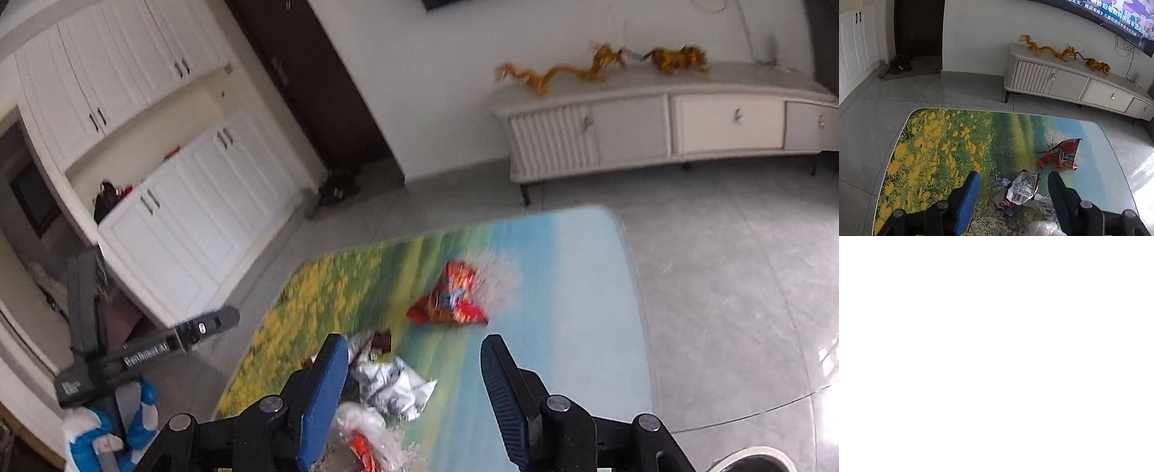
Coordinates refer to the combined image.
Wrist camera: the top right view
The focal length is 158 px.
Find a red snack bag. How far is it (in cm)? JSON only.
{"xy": [1061, 154], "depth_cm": 31.3}
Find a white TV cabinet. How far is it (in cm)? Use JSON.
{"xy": [1080, 86], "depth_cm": 114.3}
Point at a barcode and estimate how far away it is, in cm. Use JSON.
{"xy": [1019, 197], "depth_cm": 22.2}
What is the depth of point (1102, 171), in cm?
34.7
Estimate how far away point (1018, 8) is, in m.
0.914
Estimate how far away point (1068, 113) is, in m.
1.330
